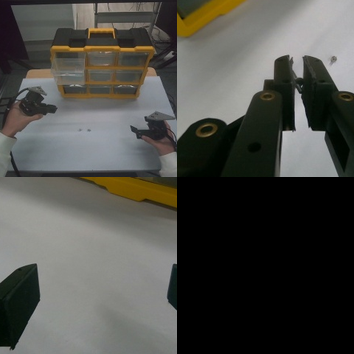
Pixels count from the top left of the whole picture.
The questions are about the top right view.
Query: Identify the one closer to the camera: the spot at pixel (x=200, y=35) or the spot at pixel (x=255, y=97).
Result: spot at pixel (x=255, y=97)
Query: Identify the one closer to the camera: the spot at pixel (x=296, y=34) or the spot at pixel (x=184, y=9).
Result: spot at pixel (x=184, y=9)
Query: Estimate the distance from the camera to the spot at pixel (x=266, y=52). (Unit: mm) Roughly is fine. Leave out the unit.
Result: 276
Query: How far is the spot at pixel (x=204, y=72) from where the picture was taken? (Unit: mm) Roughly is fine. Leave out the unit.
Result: 263
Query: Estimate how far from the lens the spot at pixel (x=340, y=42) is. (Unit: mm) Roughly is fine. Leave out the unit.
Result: 287
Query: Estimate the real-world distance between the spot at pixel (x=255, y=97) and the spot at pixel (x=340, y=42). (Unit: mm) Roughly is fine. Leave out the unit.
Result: 259
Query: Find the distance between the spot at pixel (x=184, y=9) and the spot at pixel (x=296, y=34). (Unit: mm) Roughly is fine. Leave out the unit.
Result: 164
